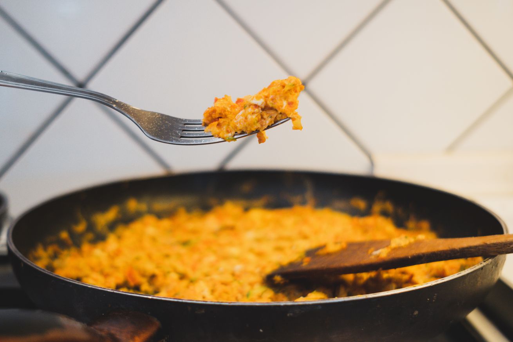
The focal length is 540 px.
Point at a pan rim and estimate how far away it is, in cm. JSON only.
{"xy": [205, 302], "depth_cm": 28.3}
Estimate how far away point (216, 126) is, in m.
0.36
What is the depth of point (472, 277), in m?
0.31
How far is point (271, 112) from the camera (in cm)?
35.8
